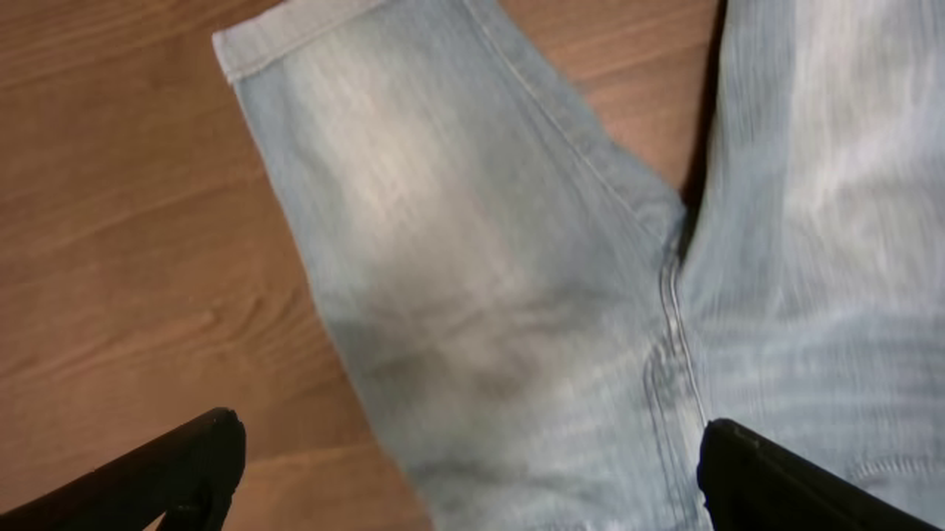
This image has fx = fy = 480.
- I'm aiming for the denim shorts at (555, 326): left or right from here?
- Confirmed: right.
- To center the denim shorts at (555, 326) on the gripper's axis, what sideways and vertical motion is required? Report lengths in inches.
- It's 2.4 in right and 4.8 in down in the gripper's frame.
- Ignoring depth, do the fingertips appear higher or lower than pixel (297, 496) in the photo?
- In the photo, the fingertips appear higher than pixel (297, 496).
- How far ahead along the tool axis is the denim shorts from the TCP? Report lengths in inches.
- Around 8.9 in forward.
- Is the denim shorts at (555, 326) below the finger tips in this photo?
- No.
